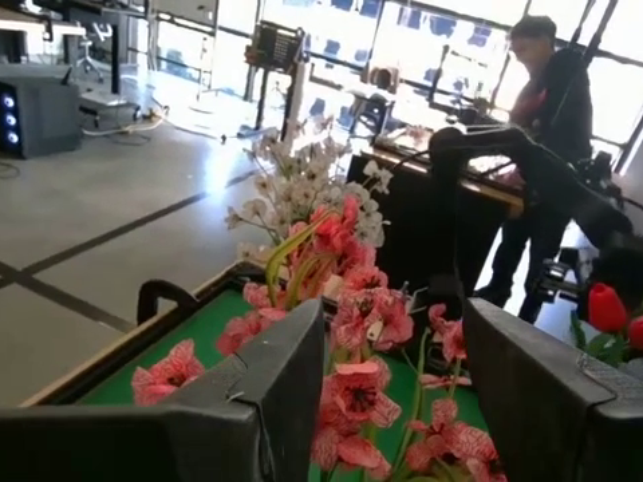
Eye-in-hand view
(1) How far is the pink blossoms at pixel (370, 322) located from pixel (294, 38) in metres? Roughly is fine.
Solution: 4.5
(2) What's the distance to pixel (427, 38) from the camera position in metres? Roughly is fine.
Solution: 4.4
